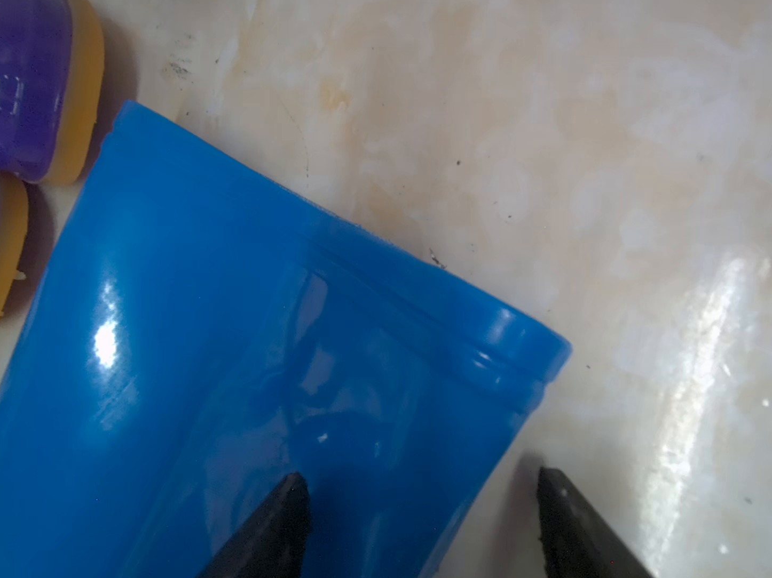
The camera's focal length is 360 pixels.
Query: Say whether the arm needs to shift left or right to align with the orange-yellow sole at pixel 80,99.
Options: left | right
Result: left
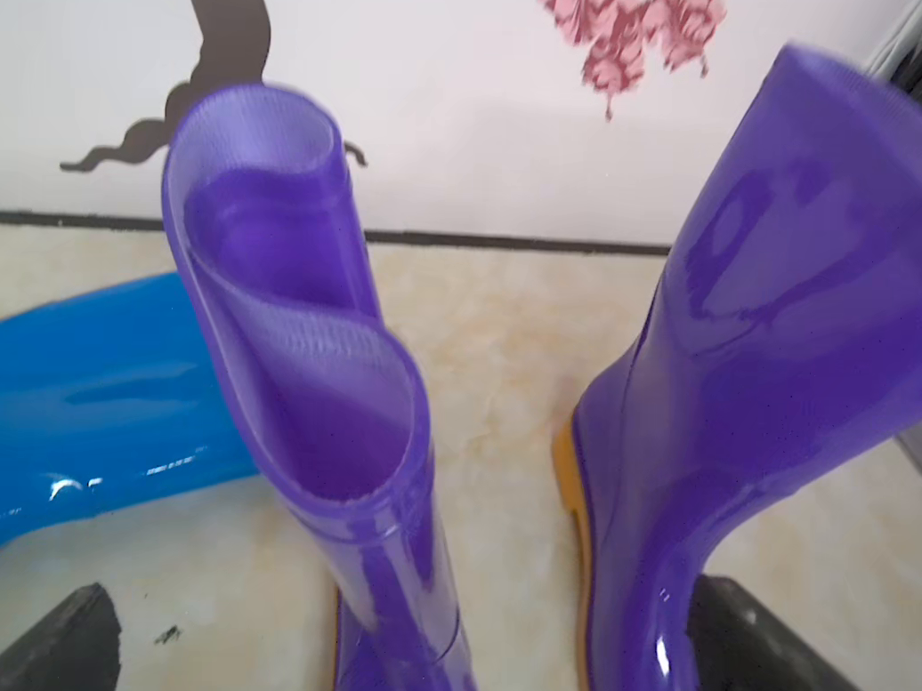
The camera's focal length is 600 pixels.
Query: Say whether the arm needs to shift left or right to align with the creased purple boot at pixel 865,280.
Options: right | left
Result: right
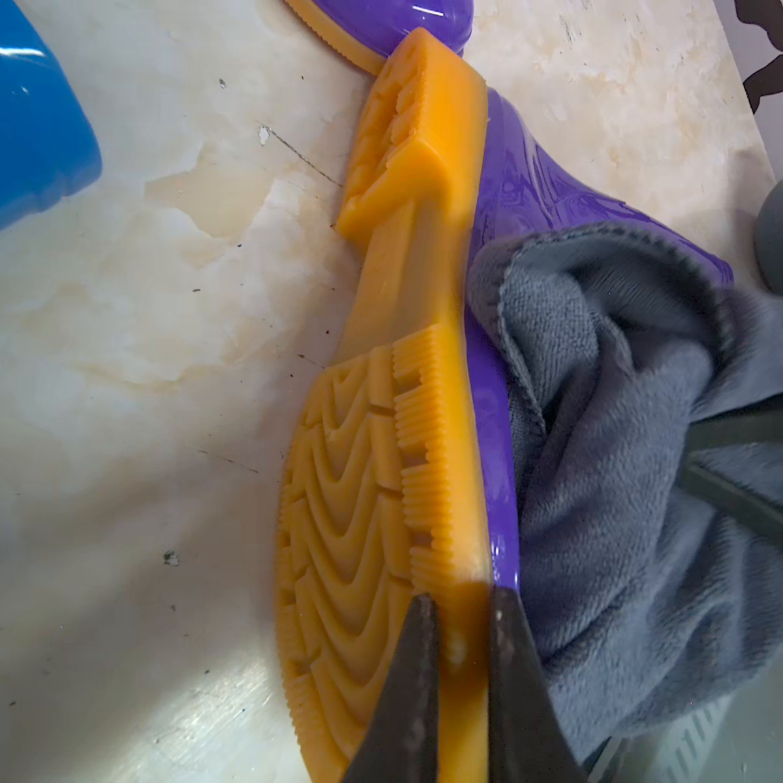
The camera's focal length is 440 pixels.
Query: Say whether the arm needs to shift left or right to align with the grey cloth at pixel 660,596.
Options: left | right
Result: right
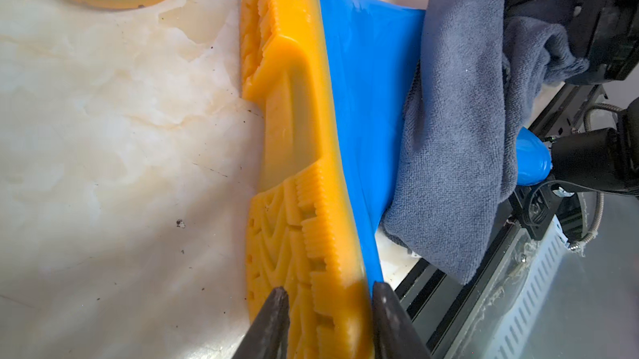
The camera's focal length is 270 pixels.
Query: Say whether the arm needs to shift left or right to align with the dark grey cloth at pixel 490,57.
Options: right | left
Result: right
